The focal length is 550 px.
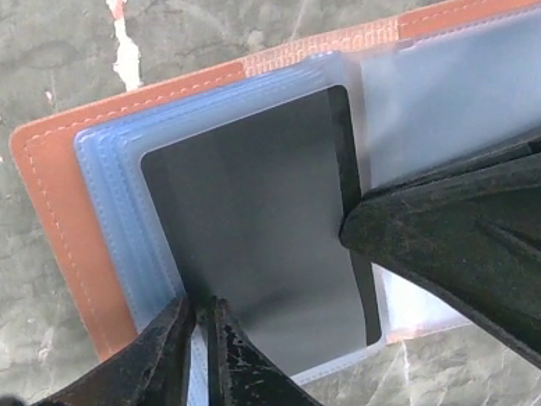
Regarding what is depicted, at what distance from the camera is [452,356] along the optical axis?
20.7cm

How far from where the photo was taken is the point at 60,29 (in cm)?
12.4

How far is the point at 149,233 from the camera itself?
0.454 ft

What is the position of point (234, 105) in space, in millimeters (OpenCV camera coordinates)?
(-9, -24, 136)

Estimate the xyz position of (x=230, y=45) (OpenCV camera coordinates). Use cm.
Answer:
(-1.0, -3.9, 13.9)

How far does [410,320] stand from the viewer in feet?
0.620

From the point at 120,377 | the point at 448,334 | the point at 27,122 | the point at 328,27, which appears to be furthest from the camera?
the point at 448,334

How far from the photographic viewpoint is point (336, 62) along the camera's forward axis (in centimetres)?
14.5

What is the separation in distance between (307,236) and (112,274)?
0.054 meters

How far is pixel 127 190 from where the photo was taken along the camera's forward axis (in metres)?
0.134

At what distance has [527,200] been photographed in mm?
123

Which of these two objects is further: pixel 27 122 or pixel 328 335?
pixel 328 335

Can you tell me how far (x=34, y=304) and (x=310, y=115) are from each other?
8.9 cm

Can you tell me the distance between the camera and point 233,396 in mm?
82

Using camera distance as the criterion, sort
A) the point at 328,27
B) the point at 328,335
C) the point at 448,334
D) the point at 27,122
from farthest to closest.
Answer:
the point at 448,334, the point at 328,335, the point at 328,27, the point at 27,122

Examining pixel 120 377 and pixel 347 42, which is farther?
pixel 347 42

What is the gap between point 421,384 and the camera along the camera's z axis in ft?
0.678

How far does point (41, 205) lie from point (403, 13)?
0.108m

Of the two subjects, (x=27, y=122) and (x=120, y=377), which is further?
(x=27, y=122)

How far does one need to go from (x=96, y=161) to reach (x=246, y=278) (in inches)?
2.02

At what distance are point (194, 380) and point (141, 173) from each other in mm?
72

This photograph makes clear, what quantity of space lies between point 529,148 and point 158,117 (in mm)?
88

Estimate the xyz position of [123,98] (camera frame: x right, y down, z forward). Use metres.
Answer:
(-0.036, -0.025, 0.133)
